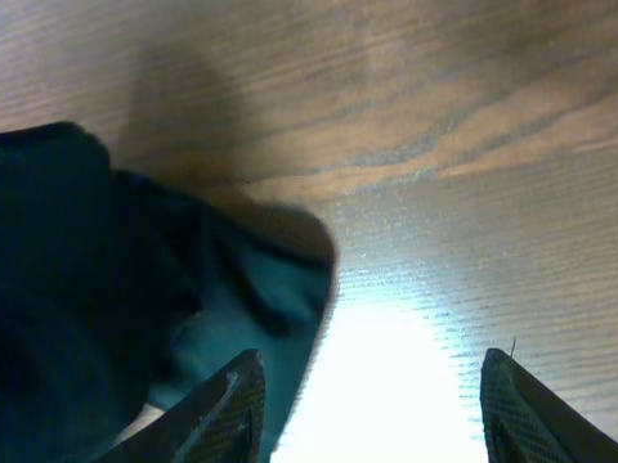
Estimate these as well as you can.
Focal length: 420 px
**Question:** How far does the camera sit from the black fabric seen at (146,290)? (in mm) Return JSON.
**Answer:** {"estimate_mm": 249}

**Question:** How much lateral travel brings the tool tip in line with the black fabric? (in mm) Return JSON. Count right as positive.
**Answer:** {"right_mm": -136}

